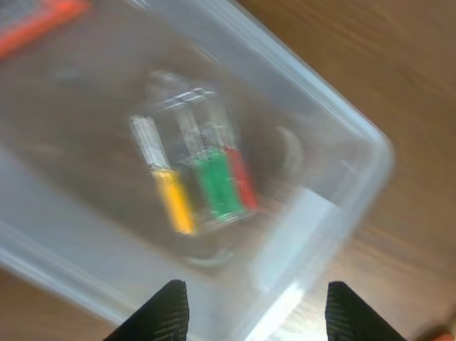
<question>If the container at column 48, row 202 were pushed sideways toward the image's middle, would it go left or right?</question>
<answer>Right</answer>
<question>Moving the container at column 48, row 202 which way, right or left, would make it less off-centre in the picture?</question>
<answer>Right</answer>
